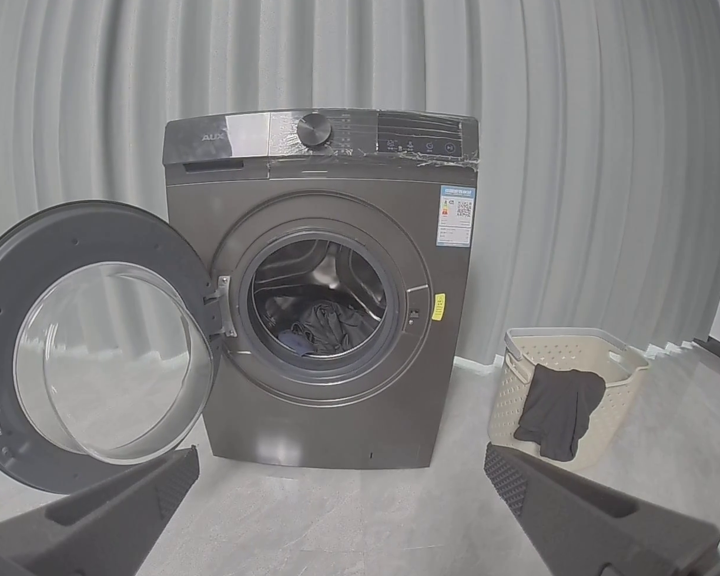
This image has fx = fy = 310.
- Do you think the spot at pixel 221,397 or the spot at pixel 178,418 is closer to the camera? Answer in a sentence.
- Of the spot at pixel 221,397 and the spot at pixel 178,418, nearest the camera position is the spot at pixel 178,418.
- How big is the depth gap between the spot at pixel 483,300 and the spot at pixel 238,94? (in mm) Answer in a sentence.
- The extra depth of the spot at pixel 483,300 over the spot at pixel 238,94 is 314 mm.
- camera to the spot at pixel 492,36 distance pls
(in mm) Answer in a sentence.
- From the lens, the spot at pixel 492,36 is about 902 mm away.
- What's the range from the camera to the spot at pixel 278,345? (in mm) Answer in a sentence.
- The camera sees the spot at pixel 278,345 at a depth of 685 mm.
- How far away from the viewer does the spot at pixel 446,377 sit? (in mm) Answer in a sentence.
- Seen from the camera, the spot at pixel 446,377 lies at a depth of 650 mm.
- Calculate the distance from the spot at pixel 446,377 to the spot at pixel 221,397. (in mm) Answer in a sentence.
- The actual distance between the spot at pixel 446,377 and the spot at pixel 221,397 is close to 521 mm.
